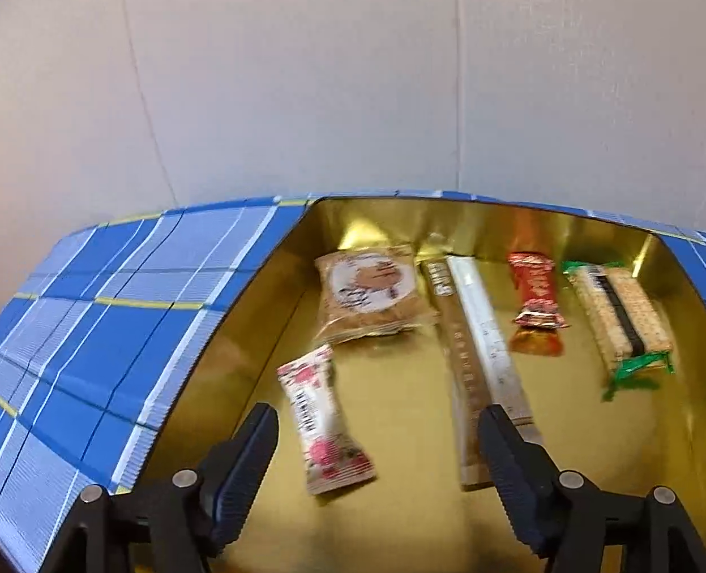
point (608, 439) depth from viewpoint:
13.7cm
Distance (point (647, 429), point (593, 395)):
4.4cm
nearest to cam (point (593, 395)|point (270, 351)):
point (593, 395)
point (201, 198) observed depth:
44.6cm
